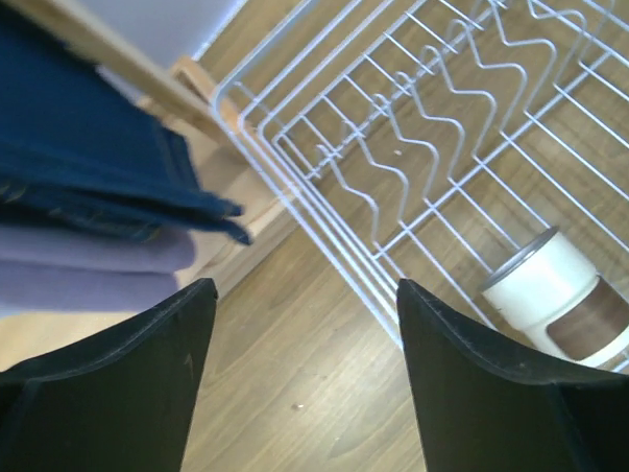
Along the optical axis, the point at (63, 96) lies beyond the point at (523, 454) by 17.7 cm.
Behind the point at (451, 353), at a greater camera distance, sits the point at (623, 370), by 23.4 cm.
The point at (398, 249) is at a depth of 40.5 cm.
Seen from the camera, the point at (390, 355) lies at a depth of 39.1 cm.
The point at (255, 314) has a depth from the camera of 44.7 cm.
